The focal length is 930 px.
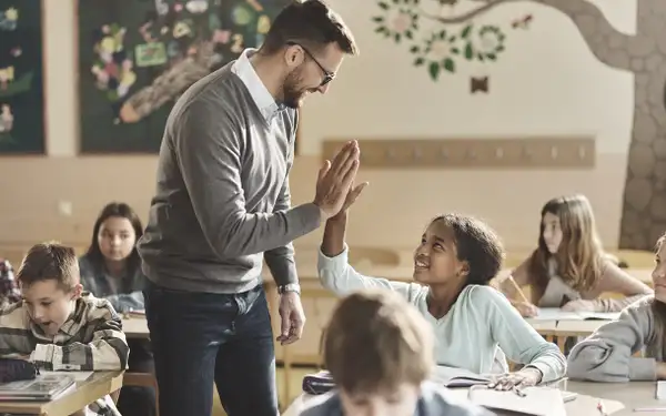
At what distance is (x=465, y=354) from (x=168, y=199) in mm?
857

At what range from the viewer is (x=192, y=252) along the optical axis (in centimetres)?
213

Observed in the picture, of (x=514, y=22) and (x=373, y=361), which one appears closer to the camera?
(x=373, y=361)

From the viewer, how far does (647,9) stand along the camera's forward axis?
505 cm

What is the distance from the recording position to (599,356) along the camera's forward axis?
2.36 metres

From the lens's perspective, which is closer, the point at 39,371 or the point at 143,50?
the point at 39,371

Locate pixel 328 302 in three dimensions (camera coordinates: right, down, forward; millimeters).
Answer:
(-29, 549, 5402)

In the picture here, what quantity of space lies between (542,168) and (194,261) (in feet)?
11.2

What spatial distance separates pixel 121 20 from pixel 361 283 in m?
3.59

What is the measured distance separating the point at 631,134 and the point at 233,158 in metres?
3.57

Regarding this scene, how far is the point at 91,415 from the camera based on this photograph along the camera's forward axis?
2.65 m

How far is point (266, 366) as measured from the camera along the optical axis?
7.54 feet

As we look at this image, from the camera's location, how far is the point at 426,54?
526 cm

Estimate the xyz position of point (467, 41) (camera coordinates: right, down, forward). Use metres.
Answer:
(0.76, -0.93, 5.21)

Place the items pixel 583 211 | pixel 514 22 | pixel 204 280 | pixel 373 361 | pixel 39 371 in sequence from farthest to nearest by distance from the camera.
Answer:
pixel 514 22
pixel 583 211
pixel 39 371
pixel 204 280
pixel 373 361

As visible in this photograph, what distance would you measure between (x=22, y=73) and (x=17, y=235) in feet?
3.29

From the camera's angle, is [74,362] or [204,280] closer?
[204,280]

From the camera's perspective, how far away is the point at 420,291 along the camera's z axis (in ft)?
8.40

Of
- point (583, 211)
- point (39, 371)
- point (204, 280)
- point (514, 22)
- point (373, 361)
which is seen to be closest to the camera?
point (373, 361)

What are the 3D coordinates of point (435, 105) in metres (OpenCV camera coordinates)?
(0.58, -0.58, 5.27)

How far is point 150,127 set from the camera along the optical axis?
218 inches

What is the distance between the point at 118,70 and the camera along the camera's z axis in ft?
18.2

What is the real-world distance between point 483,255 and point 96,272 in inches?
86.8
